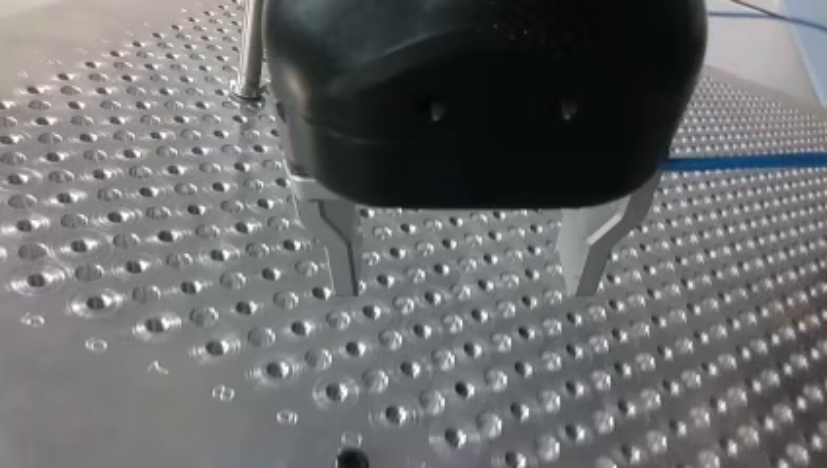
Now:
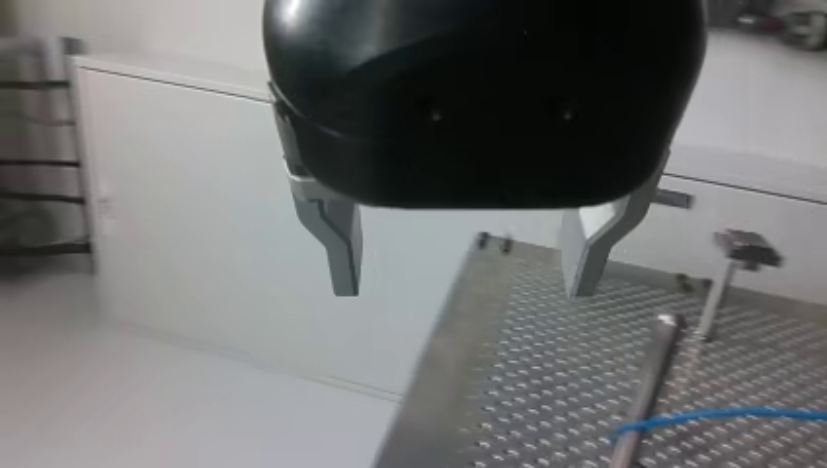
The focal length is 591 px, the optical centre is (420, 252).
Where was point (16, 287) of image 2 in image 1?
out of view
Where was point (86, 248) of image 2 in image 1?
out of view
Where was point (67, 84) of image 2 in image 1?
out of view
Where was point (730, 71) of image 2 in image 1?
out of view
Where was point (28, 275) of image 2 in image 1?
out of view
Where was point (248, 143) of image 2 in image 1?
out of view
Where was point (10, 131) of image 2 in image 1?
out of view
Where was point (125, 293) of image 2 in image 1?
out of view
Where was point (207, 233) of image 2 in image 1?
out of view
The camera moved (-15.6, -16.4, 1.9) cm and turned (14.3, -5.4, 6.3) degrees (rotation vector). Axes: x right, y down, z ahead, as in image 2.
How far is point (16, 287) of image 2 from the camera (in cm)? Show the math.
In image 1: out of view, so can't triangulate
Depth by eye ≈ 175.8 cm
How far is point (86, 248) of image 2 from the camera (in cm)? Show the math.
In image 1: out of view, so can't triangulate
Depth by eye ≈ 178.9 cm
